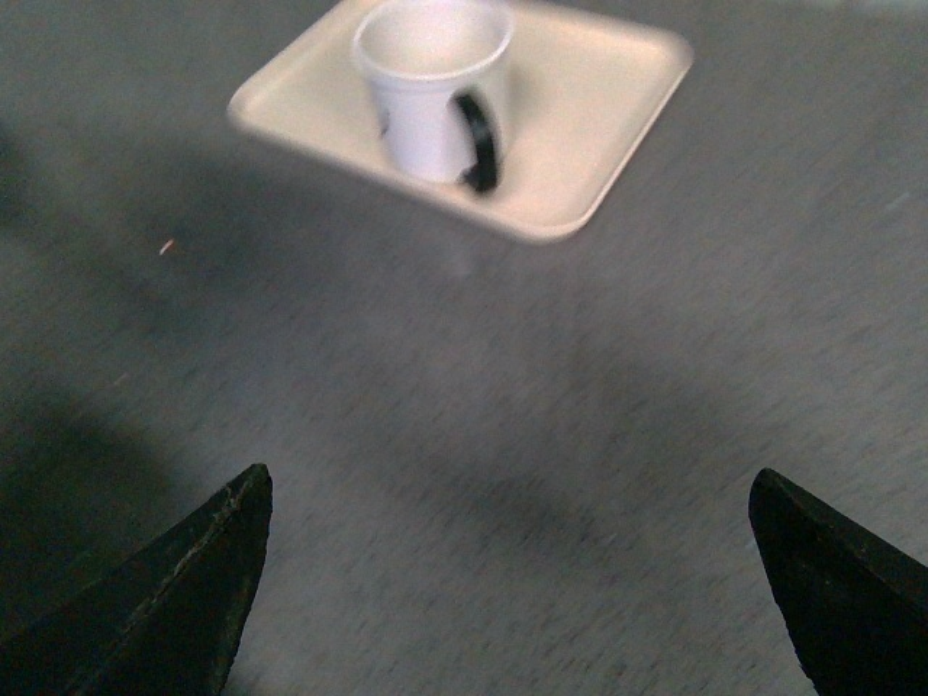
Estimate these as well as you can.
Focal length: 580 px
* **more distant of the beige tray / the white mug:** The beige tray.
